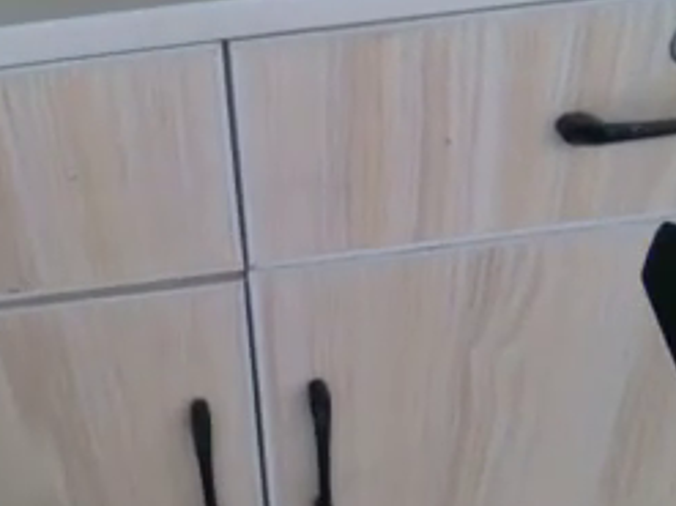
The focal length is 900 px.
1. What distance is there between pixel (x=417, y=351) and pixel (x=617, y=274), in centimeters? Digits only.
12.9
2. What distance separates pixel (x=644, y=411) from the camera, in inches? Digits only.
25.7
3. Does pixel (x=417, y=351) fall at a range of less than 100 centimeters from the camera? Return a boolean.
true
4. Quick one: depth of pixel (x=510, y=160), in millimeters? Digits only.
487
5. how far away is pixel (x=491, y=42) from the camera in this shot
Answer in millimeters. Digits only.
439
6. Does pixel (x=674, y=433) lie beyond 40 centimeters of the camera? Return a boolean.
true
